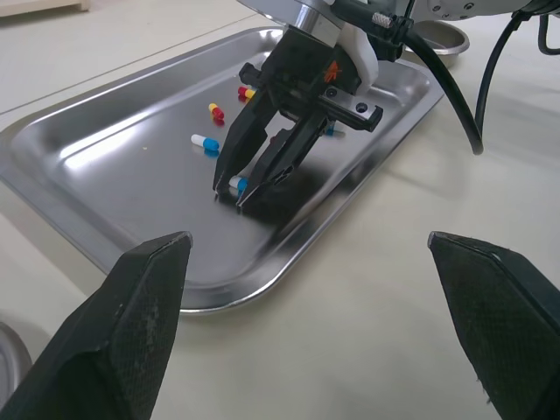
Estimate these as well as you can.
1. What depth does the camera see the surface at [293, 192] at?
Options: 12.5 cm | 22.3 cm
22.3 cm
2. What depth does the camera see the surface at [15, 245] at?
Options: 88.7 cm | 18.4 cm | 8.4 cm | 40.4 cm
18.4 cm
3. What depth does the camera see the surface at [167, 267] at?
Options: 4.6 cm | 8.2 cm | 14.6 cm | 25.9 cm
8.2 cm
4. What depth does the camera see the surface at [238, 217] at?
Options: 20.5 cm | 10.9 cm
20.5 cm
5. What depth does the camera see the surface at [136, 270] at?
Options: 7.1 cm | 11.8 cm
7.1 cm
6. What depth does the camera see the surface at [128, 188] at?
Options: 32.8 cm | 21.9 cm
21.9 cm
